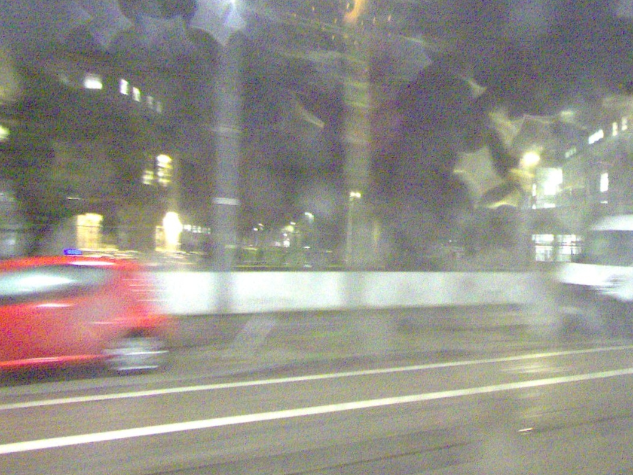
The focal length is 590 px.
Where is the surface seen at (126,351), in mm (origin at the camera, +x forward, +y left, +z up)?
(7865, 2308, -1368)

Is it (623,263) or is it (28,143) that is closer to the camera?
(623,263)

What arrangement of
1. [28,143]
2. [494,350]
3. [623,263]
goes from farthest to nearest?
[28,143] → [623,263] → [494,350]

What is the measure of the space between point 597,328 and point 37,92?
48.4 ft

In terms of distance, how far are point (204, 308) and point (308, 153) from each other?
34.3 ft

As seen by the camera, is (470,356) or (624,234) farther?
(624,234)

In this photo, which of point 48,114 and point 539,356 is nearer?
point 539,356

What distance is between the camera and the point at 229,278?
12909 mm

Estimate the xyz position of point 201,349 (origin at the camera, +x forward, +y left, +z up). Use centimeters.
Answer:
(946, 171, -165)

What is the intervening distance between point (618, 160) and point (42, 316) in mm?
66431

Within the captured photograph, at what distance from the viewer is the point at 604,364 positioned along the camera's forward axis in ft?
24.8

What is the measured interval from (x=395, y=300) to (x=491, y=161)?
10.0 metres

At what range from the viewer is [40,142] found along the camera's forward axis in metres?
15.8

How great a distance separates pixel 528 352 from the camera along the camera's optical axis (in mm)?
8777

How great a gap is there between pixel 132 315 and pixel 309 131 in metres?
15.1

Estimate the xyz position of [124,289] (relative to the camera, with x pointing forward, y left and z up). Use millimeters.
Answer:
(7985, 2372, -641)

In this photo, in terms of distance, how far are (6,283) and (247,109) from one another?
14.7 m

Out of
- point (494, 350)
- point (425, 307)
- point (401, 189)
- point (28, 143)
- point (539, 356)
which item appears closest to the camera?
point (539, 356)

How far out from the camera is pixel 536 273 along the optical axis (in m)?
15.8

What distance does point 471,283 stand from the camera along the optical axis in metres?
15.1

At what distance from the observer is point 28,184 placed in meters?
15.9

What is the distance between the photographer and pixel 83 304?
306 inches

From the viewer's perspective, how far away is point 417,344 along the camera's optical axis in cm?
899
